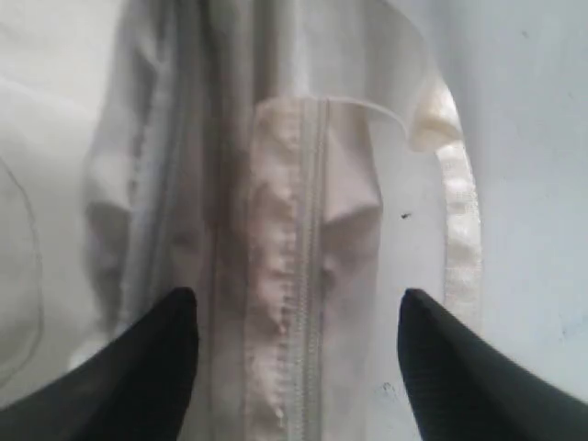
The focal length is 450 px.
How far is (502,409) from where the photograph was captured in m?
0.069

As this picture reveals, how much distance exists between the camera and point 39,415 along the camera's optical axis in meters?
0.065

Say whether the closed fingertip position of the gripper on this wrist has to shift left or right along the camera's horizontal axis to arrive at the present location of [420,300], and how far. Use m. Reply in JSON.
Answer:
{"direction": "right", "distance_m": 0.027}

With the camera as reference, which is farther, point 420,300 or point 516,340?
point 516,340

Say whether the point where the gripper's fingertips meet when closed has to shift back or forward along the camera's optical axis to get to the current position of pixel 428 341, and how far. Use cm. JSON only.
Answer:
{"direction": "back", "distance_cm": 2.2}

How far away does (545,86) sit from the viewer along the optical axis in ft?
0.823

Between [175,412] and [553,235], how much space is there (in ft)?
0.718

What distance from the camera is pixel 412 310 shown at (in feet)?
0.352

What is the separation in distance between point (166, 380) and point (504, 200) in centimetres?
21.4

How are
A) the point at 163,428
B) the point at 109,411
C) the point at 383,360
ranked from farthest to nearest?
the point at 383,360 → the point at 163,428 → the point at 109,411

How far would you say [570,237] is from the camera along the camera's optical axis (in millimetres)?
243

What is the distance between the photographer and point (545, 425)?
6.4cm

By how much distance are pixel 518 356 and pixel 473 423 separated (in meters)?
0.194

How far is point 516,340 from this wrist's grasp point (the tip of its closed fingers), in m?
0.173

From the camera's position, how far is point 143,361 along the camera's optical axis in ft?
0.271

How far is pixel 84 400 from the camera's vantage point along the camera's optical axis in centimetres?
6.9

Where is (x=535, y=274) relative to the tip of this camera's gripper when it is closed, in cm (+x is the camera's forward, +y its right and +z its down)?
(12.6, 12.4, 0.0)

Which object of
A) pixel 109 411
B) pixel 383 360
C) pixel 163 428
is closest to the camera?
pixel 109 411

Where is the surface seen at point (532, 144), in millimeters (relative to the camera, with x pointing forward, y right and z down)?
(250, 127, -38)

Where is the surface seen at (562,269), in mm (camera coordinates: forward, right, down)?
(243, 139, 29)

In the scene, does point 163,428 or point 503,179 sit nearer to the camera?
point 163,428

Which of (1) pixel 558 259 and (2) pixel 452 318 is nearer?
(2) pixel 452 318

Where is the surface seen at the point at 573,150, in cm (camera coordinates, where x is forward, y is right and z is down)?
(24.6, 14.7, -3.4)

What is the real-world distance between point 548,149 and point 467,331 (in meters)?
0.195

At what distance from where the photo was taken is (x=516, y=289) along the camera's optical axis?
247 millimetres

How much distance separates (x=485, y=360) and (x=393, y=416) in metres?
0.158

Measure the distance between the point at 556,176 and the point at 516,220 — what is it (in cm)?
3.1
